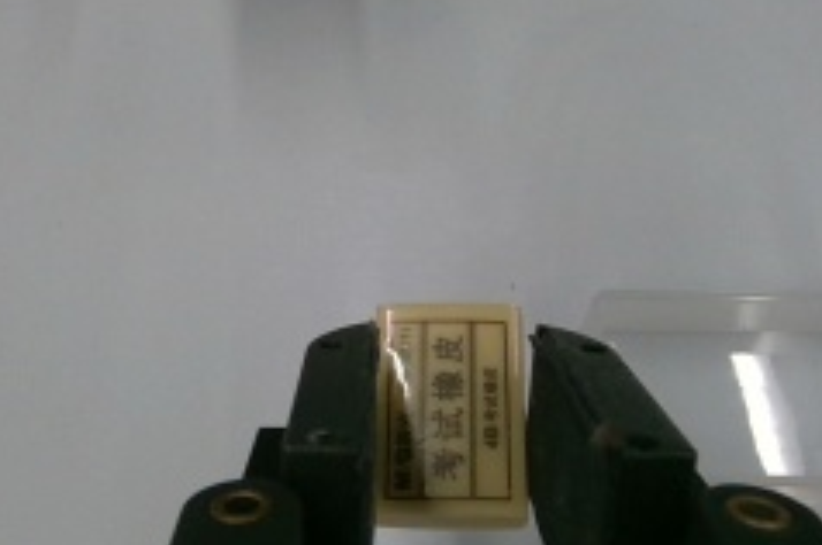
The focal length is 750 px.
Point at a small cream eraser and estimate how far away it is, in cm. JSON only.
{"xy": [447, 405], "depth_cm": 9.0}
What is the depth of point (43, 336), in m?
0.189
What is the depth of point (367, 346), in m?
0.090
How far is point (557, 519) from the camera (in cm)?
7.8
